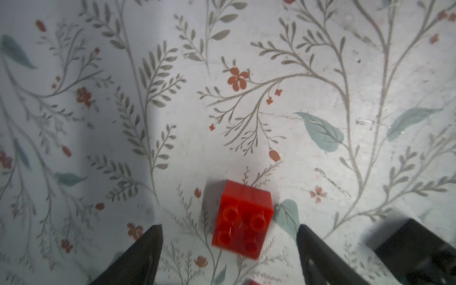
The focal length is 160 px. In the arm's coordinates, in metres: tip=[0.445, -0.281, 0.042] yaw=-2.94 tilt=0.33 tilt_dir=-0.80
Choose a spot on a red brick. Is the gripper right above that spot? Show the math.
Red brick: at (243, 219)
Where the gripper would land: (228, 230)
Error right in the picture ≈ 0.008 m
Error up in the picture ≈ 0.006 m
Picture right, in the arm's axes = (cos(yaw), sin(yaw)) = (cos(-2.94), sin(-2.94)) = (-0.980, -0.200)
Picture up, in the arm's axes = (-sin(yaw), cos(yaw)) = (0.200, -0.980)
Move = error right × picture right + error up × picture up = 0.008 × (-0.980, -0.200) + 0.006 × (0.200, -0.980) = (-0.007, -0.007) m
Target = tip + move = (0.445, -0.281) + (-0.007, -0.007) = (0.438, -0.288) m
Distance to move = √((-0.007)² + (-0.007)²) = 0.010 m
Lined up (within 0.02 m)? 0.010 < 0.02, so yes
